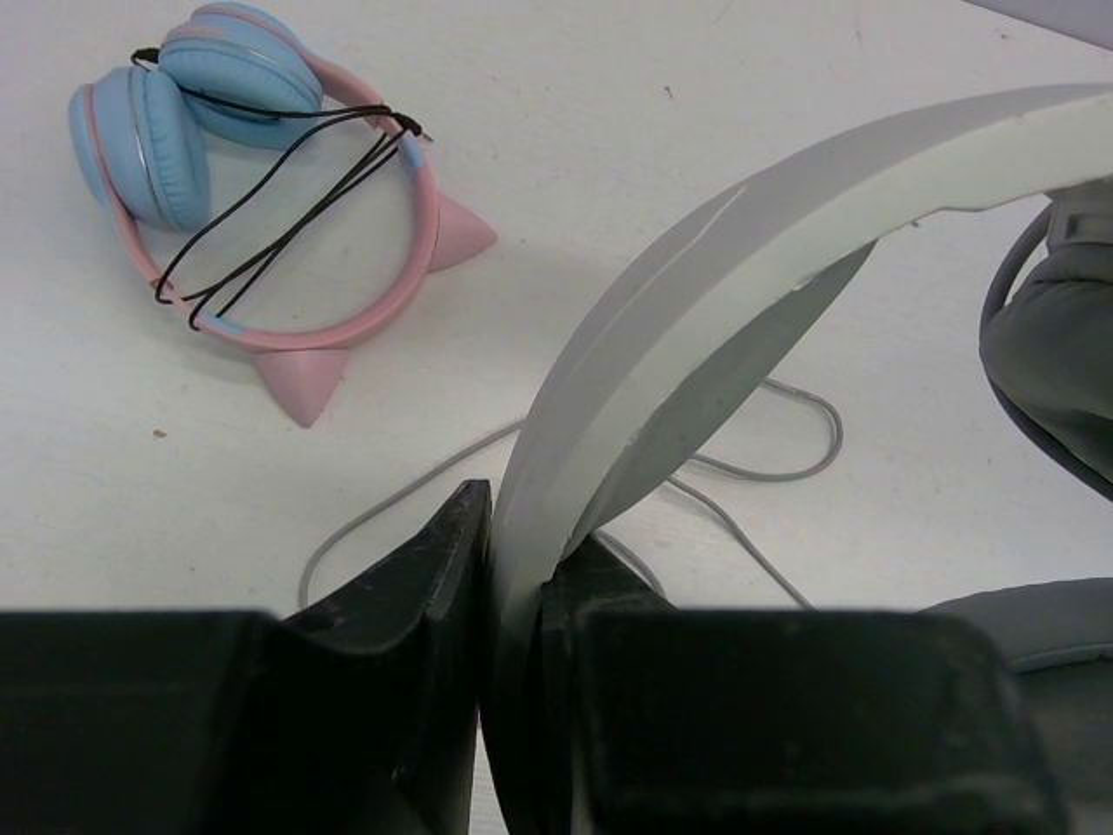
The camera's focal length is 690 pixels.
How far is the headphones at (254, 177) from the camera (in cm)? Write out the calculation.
Actual size ≈ 18.2 cm
Edges: (146, 68), (392, 317)
Size in pixels = √((392 − 146)² + (317 − 68)²) = 350 px
Depth = focal length × actual size / size in pixels = 690 × 18.2 / 350 = 35.9 cm
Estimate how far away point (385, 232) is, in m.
0.434
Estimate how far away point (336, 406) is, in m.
0.409
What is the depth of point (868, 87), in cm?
52.2
